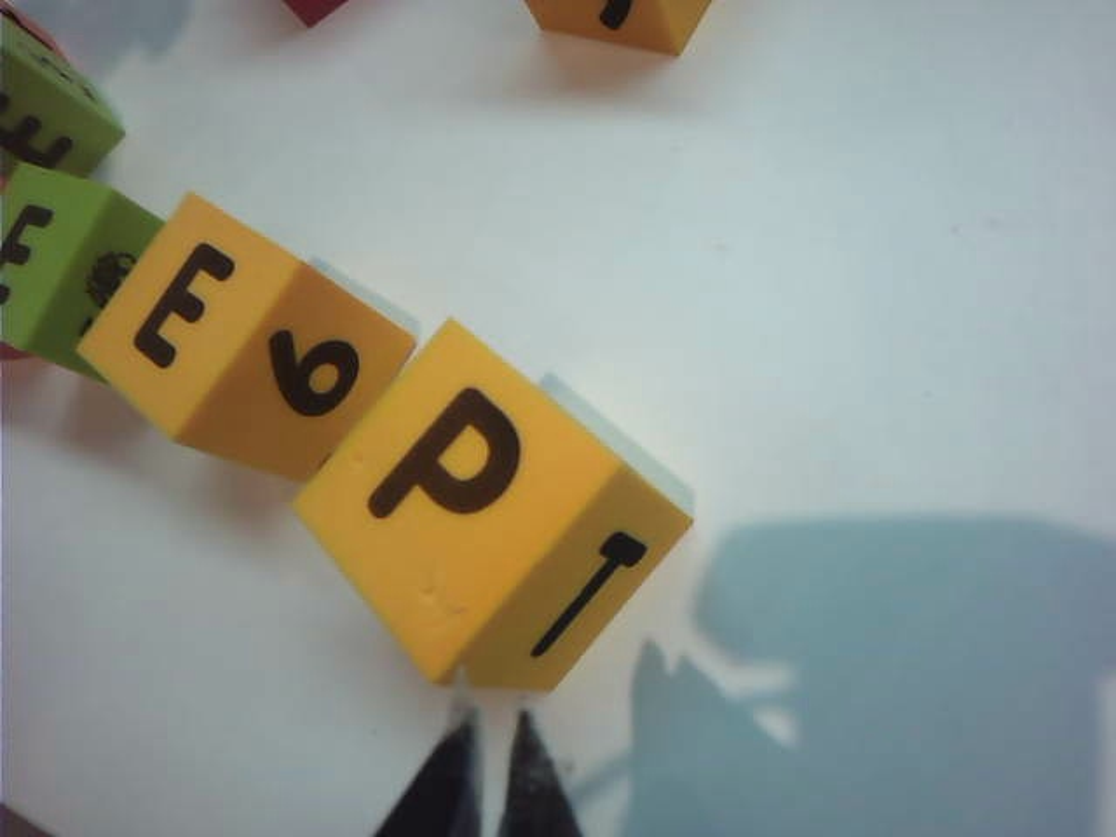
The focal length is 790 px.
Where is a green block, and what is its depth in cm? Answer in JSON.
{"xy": [75, 236], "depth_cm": 21.9}
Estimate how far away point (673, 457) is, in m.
0.184
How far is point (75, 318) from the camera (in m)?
0.223
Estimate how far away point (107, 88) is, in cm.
33.1
